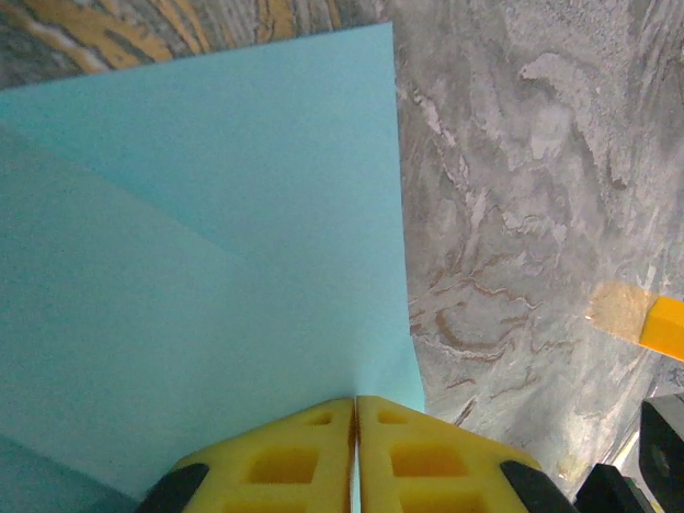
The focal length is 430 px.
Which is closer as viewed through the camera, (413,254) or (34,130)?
(34,130)

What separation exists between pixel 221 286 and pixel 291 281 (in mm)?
12

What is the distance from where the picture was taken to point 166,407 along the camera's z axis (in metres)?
0.062

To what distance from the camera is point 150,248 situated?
54 millimetres

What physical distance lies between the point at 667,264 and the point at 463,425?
0.284 m

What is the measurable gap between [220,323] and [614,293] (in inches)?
9.34

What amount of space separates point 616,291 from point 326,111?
0.233 metres

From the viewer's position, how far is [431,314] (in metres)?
0.104

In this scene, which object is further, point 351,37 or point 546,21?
point 546,21

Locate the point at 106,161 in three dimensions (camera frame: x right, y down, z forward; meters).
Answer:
(-0.026, -0.010, 0.047)

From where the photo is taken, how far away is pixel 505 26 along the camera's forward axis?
9.0 centimetres

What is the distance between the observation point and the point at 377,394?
0.098 meters

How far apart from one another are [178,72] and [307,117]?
20 mm

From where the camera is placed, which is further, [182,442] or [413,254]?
[413,254]

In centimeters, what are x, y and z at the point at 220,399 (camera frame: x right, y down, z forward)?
(-1.9, 2.3, 6.8)

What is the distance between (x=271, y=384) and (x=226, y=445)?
0.012 metres

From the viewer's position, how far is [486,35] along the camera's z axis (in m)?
0.086

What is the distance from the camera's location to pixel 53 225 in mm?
46

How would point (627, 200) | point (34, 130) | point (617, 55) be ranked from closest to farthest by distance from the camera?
1. point (34, 130)
2. point (617, 55)
3. point (627, 200)

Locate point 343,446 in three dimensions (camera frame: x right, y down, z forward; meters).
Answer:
(0.000, 0.031, 0.069)

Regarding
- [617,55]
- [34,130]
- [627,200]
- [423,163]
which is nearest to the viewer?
[34,130]

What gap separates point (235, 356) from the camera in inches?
2.67

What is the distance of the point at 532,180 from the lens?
121 mm
